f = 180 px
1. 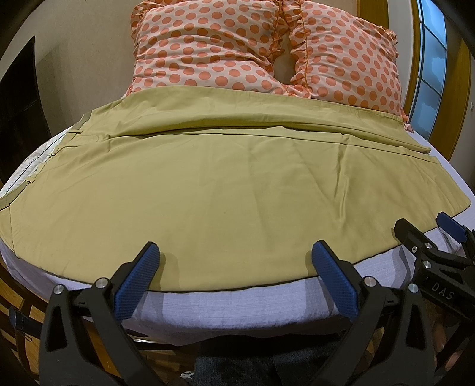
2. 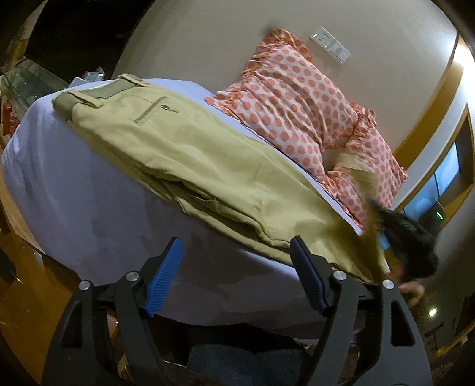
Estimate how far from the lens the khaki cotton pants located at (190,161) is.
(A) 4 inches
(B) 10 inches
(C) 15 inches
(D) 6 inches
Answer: D
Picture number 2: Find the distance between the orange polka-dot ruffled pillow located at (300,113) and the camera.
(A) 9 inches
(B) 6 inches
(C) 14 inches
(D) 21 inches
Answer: D
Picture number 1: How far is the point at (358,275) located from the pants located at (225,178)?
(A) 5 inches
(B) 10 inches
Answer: A
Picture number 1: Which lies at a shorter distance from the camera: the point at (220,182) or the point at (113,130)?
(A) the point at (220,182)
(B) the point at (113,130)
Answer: A
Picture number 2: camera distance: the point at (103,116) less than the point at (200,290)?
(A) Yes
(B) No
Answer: A
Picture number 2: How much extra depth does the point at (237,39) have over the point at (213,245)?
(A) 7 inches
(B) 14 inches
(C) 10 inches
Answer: B
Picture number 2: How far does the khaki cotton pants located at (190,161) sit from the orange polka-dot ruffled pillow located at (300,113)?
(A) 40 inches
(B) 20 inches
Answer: B
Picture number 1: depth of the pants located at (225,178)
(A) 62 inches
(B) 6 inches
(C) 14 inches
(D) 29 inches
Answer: B
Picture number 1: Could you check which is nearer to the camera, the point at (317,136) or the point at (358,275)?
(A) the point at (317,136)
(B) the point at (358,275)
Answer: B
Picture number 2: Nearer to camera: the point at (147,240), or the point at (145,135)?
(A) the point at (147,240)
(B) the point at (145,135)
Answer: B
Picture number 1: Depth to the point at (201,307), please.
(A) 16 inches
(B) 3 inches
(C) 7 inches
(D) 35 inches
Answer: B
